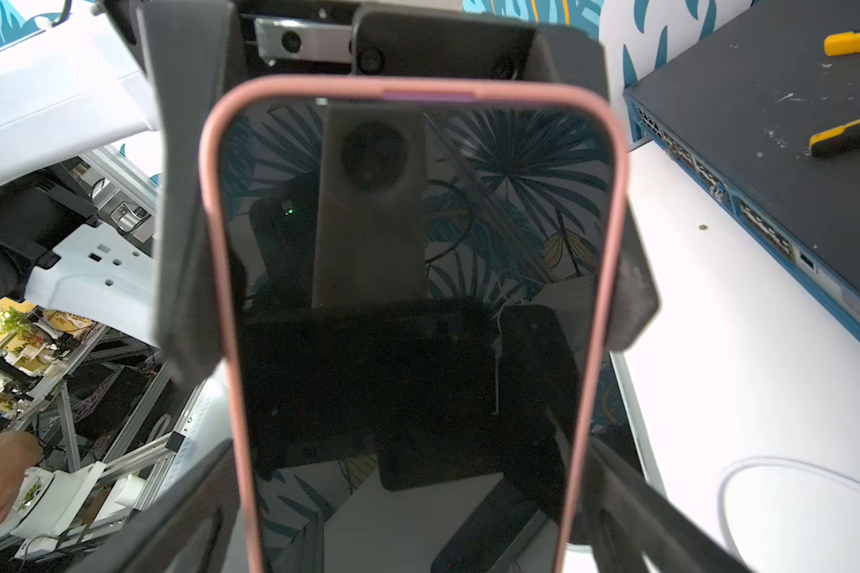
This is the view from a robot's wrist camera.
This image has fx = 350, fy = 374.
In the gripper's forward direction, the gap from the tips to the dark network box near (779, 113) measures 26.4cm.
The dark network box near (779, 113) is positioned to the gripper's right.
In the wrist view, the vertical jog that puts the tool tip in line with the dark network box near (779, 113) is 5.7cm up.
